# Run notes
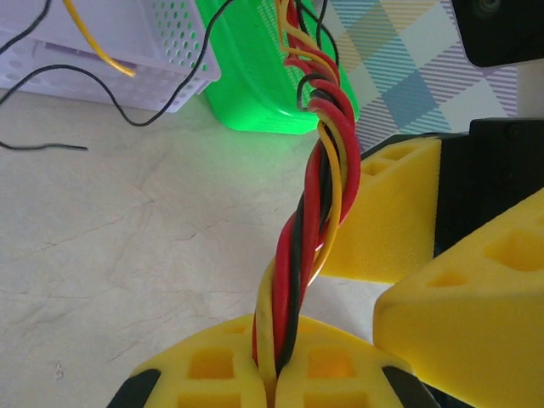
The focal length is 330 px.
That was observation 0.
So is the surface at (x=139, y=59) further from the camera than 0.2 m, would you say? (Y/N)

Y

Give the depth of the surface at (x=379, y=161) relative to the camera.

0.118 m

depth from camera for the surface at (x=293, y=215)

0.073 m

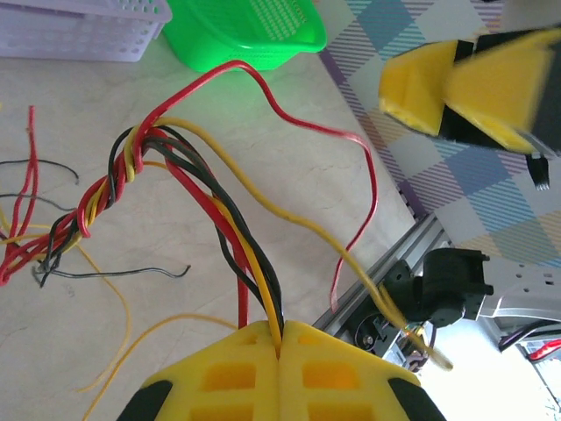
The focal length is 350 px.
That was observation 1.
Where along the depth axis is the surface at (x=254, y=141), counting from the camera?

0.492 m

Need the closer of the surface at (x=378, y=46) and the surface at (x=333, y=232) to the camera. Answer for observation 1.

The surface at (x=333, y=232)

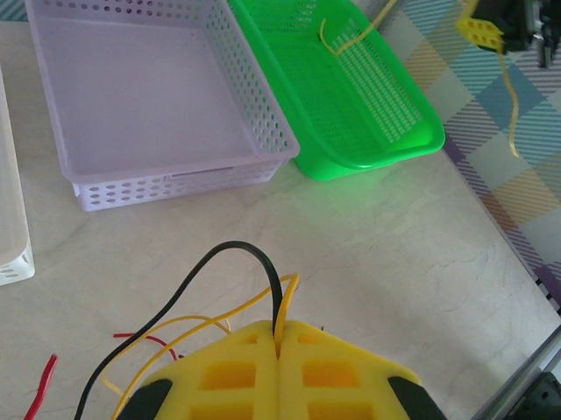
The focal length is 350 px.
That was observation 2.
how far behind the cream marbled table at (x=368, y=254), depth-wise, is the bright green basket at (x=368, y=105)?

0.139 m

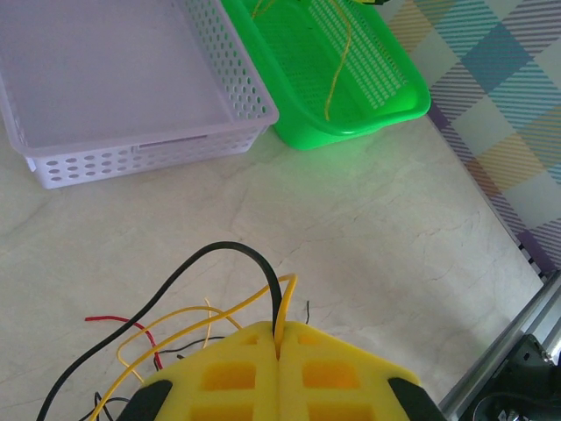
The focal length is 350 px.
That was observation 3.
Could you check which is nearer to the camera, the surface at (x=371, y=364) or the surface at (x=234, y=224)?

The surface at (x=371, y=364)

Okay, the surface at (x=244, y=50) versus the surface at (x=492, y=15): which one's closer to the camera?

The surface at (x=244, y=50)

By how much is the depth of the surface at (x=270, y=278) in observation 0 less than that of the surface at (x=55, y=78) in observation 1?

0.277 m

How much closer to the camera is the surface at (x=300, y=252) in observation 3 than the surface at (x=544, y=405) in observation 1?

0.294 m

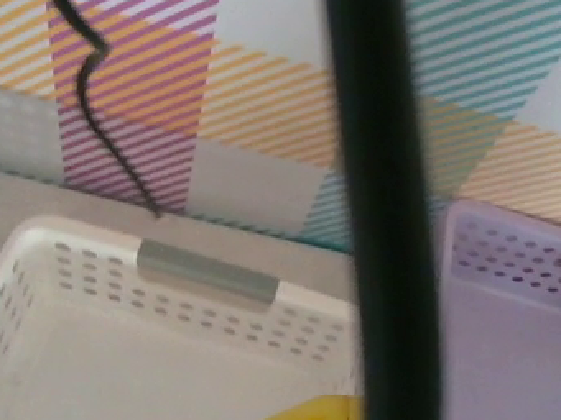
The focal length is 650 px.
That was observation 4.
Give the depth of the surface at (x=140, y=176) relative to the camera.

0.464 m

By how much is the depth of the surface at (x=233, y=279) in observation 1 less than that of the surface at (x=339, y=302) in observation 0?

0.078 m

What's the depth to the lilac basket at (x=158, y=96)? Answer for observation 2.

0.477 m

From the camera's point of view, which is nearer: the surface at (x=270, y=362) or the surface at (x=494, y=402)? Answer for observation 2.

The surface at (x=270, y=362)

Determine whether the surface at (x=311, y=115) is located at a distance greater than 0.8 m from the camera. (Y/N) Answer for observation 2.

N

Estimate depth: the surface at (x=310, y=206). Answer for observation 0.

0.071 m

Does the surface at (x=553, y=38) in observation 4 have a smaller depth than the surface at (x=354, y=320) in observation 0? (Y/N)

Y

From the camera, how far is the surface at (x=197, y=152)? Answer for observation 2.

0.459 m

